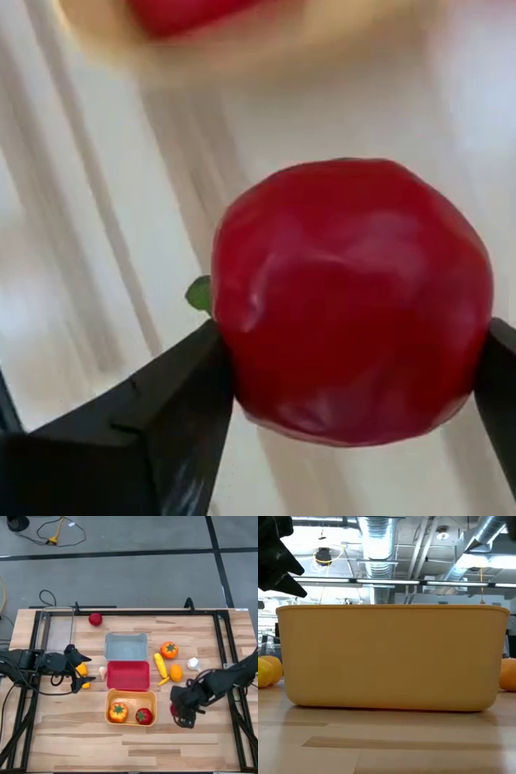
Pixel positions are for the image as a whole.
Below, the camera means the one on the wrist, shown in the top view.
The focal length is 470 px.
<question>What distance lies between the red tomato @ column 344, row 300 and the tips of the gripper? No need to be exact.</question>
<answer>approx. 3 cm</answer>
